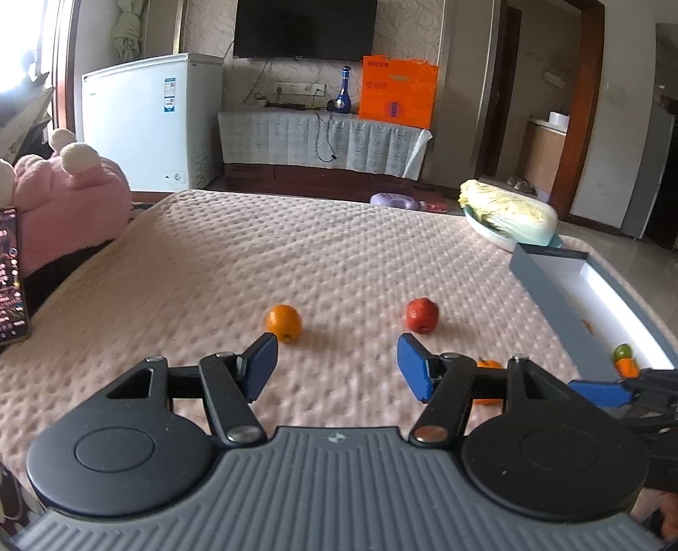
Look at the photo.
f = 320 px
depth of the white freezer at pixel (x=153, y=118) (mm) = 1394
direct distance the red apple at pixel (x=422, y=315)–the small orange at pixel (x=284, y=322) (mm) = 128
the red apple at pixel (x=422, y=315) grasp width (mm) = 35
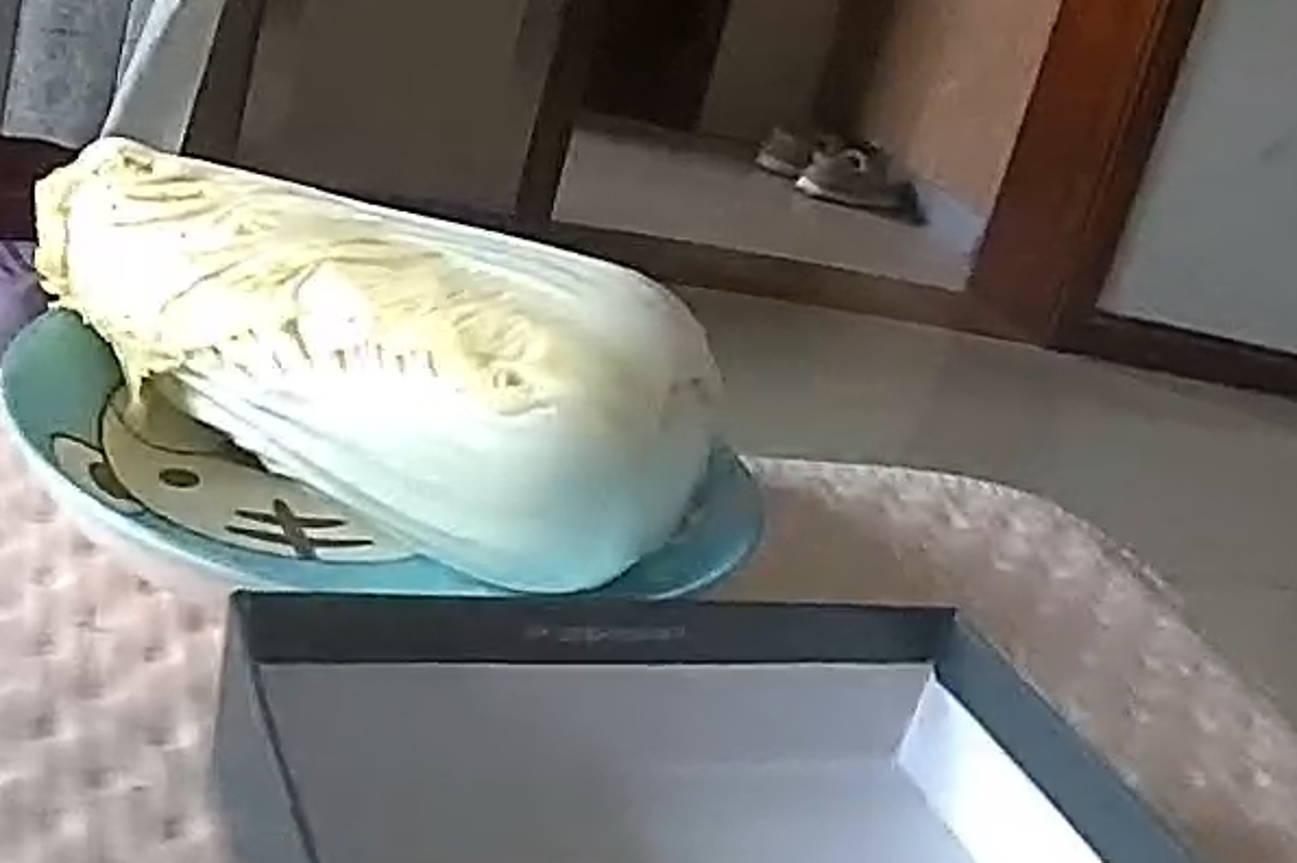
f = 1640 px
depth of the napa cabbage at pixel (x=373, y=386) (mm) = 383
the napa cabbage at pixel (x=373, y=386) grasp width (mm) = 74
